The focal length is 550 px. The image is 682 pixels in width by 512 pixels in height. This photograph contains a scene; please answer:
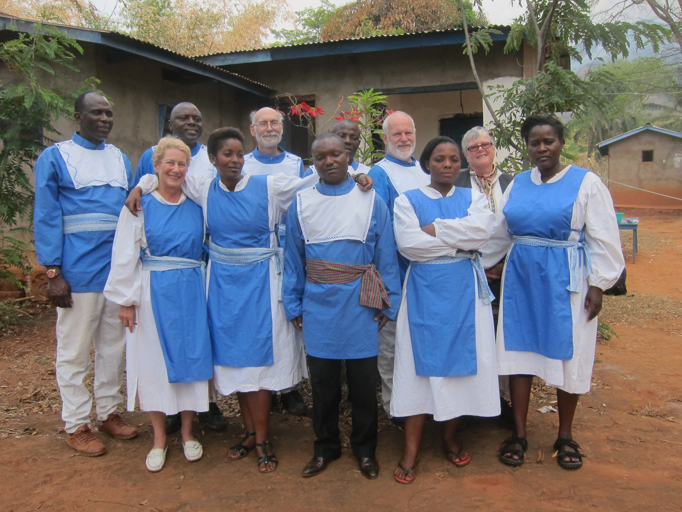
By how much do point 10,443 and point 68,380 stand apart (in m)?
0.65

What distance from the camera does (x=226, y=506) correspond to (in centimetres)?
268

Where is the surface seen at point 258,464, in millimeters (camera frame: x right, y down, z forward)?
(-463, 1166, 3047)

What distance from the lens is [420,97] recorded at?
10717 millimetres

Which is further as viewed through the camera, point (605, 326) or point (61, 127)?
point (61, 127)

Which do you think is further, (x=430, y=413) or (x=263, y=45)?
(x=263, y=45)

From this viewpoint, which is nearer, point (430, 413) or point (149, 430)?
point (430, 413)

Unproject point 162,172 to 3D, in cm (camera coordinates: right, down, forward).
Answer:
(-98, -46, 299)

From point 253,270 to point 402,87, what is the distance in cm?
653

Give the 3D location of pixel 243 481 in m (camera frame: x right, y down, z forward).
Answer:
(-0.52, 1.20, 2.91)

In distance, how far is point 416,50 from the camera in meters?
8.66

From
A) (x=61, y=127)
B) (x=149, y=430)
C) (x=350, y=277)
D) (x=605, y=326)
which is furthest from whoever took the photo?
(x=61, y=127)

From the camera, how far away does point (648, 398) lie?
4.10 meters

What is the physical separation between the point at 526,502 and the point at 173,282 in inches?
84.2

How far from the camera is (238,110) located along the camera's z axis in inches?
369

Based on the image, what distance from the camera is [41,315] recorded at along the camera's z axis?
249 inches

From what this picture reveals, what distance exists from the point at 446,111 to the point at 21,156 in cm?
753

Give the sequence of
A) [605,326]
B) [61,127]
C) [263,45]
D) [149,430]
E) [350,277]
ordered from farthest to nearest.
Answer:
1. [263,45]
2. [61,127]
3. [605,326]
4. [149,430]
5. [350,277]

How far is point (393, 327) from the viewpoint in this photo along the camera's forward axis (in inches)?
132

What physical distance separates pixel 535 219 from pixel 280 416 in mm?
2149

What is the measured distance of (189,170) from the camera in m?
3.67

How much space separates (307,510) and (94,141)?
2.47 m

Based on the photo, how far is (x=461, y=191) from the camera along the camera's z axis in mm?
3011
